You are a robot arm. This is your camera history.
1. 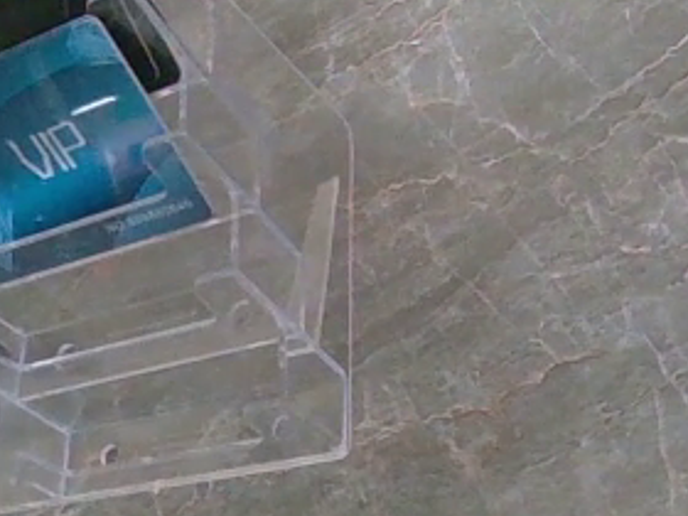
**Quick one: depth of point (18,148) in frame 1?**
241 millimeters

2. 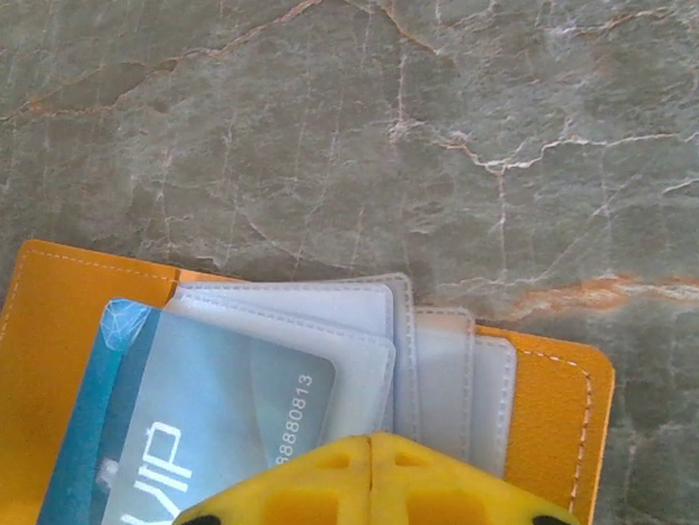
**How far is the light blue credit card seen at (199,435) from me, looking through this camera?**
100 millimeters

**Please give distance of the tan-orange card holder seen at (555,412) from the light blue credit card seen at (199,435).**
66 millimeters

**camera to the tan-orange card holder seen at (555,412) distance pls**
85 millimeters

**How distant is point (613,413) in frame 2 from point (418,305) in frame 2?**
41 millimeters

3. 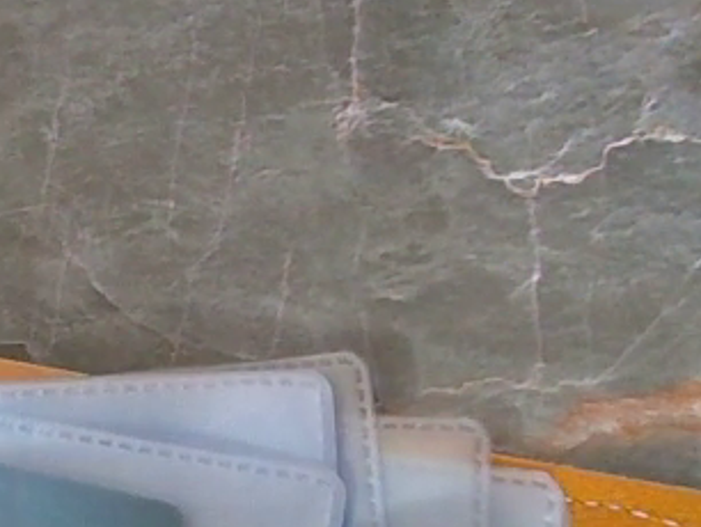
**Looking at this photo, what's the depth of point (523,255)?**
105 millimeters

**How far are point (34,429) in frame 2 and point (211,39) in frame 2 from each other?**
119 millimeters

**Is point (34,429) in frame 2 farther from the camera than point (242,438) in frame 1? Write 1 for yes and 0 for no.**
0

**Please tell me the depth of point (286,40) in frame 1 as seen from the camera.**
324 millimeters

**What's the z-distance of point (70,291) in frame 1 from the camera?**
269 millimeters

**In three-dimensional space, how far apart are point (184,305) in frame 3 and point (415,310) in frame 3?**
33 millimeters

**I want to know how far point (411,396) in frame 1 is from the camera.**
244 millimeters

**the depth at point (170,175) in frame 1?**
234 millimeters

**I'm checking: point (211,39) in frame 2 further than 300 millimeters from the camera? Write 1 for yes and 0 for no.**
0

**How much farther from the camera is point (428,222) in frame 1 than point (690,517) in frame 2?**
189 millimeters

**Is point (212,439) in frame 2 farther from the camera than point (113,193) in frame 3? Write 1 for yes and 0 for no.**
0

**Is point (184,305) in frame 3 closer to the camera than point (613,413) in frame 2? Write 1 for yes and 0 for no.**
0

